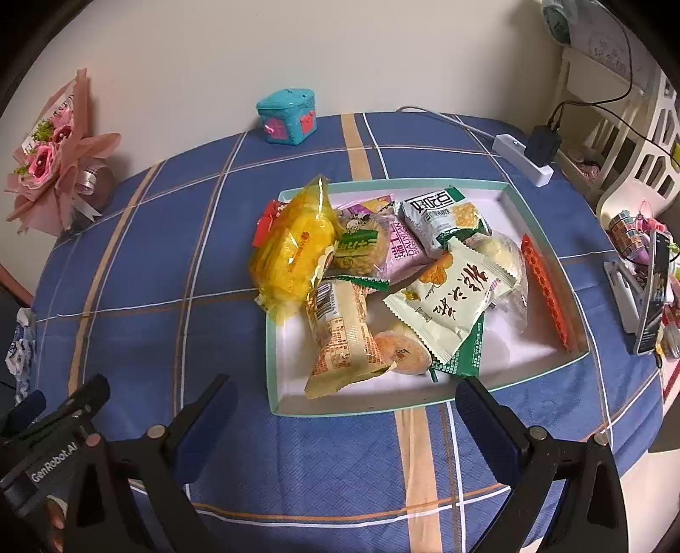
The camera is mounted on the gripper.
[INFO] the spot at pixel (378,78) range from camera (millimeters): 363
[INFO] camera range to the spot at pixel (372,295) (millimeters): 235
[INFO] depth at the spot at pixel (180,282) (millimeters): 262
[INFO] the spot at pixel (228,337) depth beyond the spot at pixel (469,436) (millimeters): 54
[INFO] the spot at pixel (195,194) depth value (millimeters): 337
